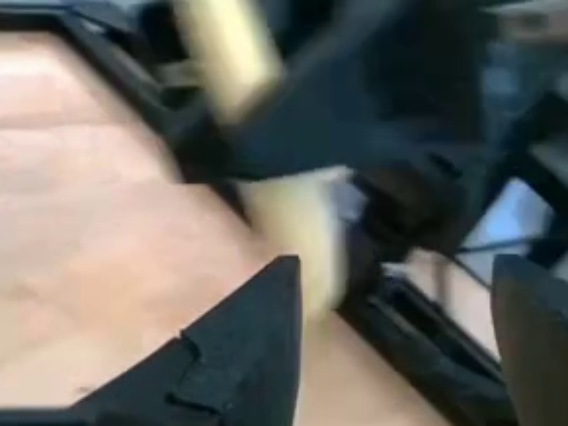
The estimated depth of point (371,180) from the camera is 46.3 centimeters.
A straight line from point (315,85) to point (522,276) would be 6.7 centimeters long.
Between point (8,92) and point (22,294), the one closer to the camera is point (22,294).
